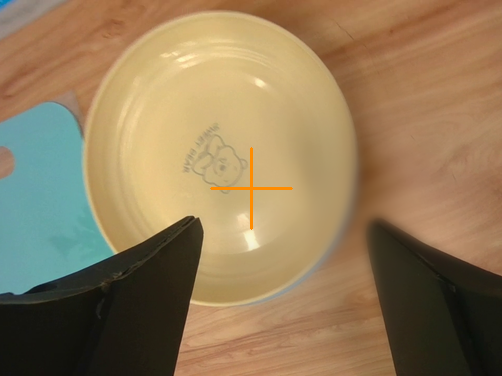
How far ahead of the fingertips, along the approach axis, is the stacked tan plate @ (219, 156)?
0.104 metres
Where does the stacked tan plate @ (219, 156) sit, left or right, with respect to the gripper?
left
